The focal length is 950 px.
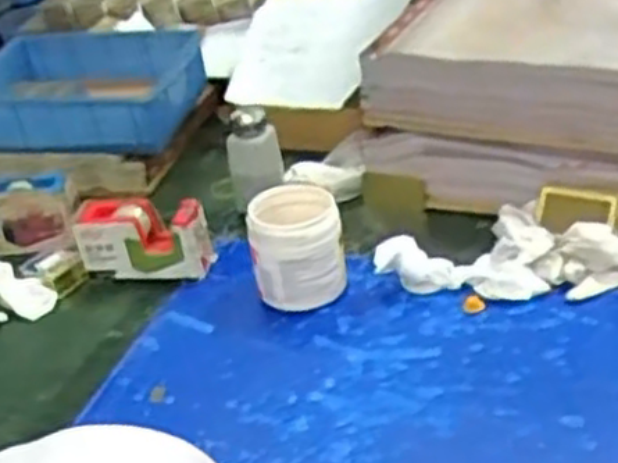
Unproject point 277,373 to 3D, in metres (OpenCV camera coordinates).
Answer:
(-0.032, 0.141, 0.931)

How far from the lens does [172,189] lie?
1242mm

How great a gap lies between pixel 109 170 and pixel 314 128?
271mm

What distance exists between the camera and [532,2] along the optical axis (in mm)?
1219

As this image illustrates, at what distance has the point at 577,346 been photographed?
91.8 cm

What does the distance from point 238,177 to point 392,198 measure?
19.1cm

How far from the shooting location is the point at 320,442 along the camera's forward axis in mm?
843

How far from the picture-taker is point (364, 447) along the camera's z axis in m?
0.83

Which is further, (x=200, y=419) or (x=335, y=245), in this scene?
(x=335, y=245)

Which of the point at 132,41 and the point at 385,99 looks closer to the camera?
the point at 385,99

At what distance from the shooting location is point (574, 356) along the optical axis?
910mm

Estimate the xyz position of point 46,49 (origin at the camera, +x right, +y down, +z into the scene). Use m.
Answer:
(-0.350, -0.239, 1.319)

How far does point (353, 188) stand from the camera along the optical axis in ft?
4.07

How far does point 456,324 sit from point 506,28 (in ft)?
1.33

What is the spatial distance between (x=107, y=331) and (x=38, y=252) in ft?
0.53

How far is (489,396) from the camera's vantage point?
87.4 centimetres

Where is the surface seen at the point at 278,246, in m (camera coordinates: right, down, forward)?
(-0.031, 0.017, 0.979)

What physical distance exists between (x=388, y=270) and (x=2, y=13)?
5.954 feet

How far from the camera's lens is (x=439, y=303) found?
3.305ft

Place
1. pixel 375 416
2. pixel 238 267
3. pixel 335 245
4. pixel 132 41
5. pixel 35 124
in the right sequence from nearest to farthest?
pixel 375 416, pixel 335 245, pixel 238 267, pixel 35 124, pixel 132 41

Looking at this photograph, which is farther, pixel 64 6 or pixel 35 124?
pixel 64 6

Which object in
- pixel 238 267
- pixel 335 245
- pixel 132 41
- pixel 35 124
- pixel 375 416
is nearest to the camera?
pixel 375 416

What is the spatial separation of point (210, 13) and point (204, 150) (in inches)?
11.75
